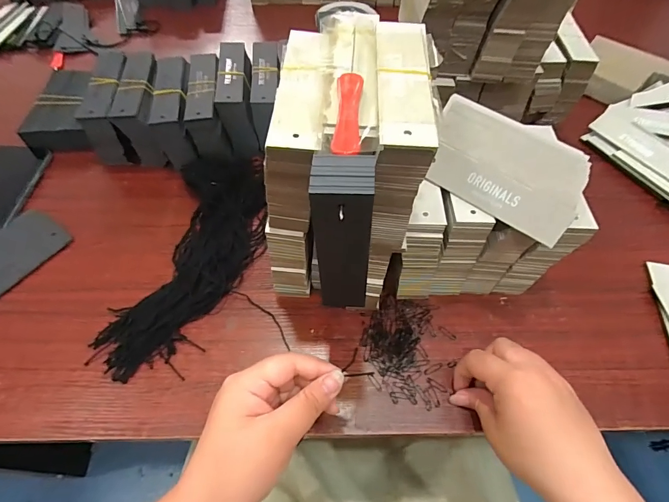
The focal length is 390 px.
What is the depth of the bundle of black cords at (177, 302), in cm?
40.1
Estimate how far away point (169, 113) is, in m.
0.460
